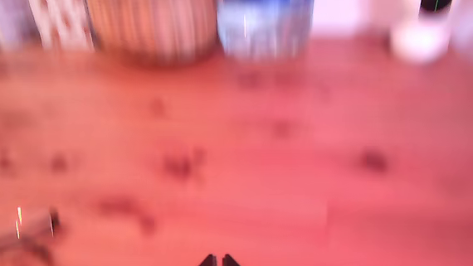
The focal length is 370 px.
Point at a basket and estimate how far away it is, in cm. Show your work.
Location: (166, 24)
Edge pixels: (92, 24), (216, 24)
Apparent span = 216 - 92 = 124 px
True span: about 19.8 cm
Distance = focal length * true span / apparent span = 370 * 19.8 / 124 = 59.1 cm
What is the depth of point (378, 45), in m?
0.604
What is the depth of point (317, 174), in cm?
36.3
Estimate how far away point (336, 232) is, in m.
0.306
